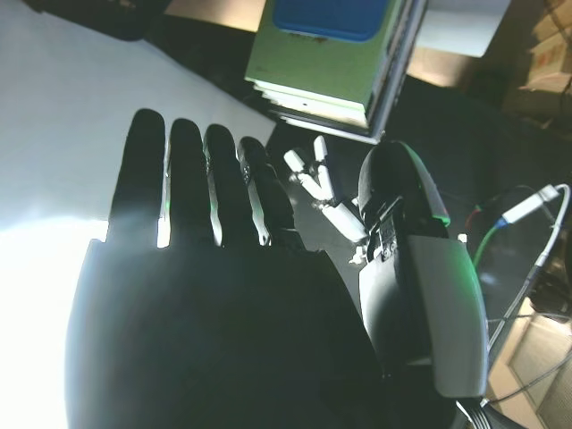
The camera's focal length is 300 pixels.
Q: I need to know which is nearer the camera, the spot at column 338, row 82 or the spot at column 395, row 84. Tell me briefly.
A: The spot at column 338, row 82, it seems.
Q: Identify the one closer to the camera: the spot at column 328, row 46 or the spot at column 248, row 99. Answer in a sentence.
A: Pretty sure it's the spot at column 328, row 46.
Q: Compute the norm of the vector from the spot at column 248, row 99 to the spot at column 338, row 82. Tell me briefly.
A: About 38.6 cm, straight-line.
